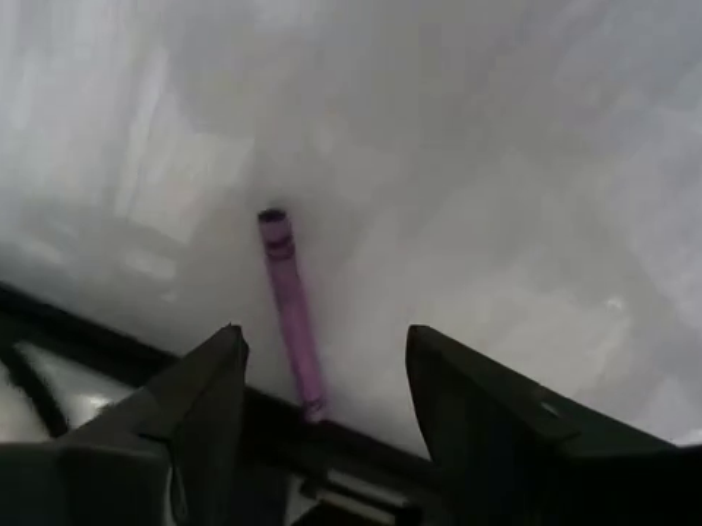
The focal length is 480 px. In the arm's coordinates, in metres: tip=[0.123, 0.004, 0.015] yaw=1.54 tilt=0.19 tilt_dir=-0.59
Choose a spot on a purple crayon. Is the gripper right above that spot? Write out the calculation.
Purple crayon: at (290, 310)
Going straight down, the gripper lands at: (328, 294)
Offset right in the image ≈ -0.010 m
Offset up in the image ≈ -0.004 m
Image right, in the arm's axes = (cos(yaw), sin(yaw)) = (cos(1.54), sin(1.54)) = (0.031, 1.000)
Image up, in the arm's axes = (-sin(yaw), cos(yaw)) = (-1.000, 0.031)
Move = offset right * image right + offset up * image up = -0.010 * (0.031, 1.000) + (-0.004) * (-1.000, 0.031) = (0.004, -0.010) m
Target = tip + move = (0.123, 0.004) + (0.004, -0.010) = (0.127, -0.006) m
Distance to move = sqrt(0.004^2 + (-0.010)^2) = 0.011 m
Lined up (within 0.02 m)? 0.011 < 0.02, so yes
